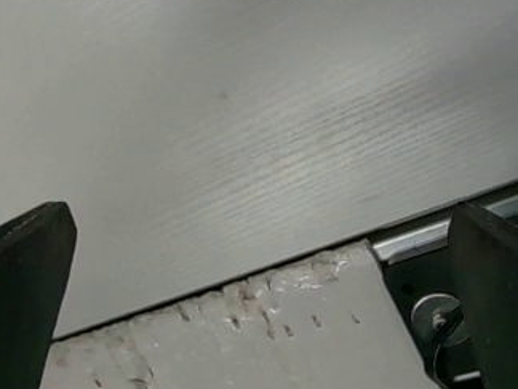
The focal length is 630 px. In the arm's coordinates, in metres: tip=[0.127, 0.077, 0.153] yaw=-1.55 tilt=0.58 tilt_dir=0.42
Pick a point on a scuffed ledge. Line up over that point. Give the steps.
Scuffed ledge: at (278, 388)
Spot straight below the gripper: (346, 68)
Gap right in the picture ≈ -0.031 m
Gap up in the picture ≈ -0.184 m
Picture right, in the arm's axes = (cos(yaw), sin(yaw)) = (cos(-1.55), sin(-1.55)) = (0.021, -1.000)
Picture up, in the arm's axes = (-sin(yaw), cos(yaw)) = (1.000, 0.021)
Move = gap right * picture right + gap up * picture up = -0.031 * (0.021, -1.000) + (-0.184) * (1.000, 0.021) = (-0.185, 0.027) m
New position = tip + move = (0.127, 0.077) + (-0.185, 0.027) = (-0.058, 0.104) m
Distance to move = sqrt((-0.185)^2 + 0.027^2) = 0.187 m
Lined up before moving (within 0.02 m)? 0.187 >= 0.02, so no
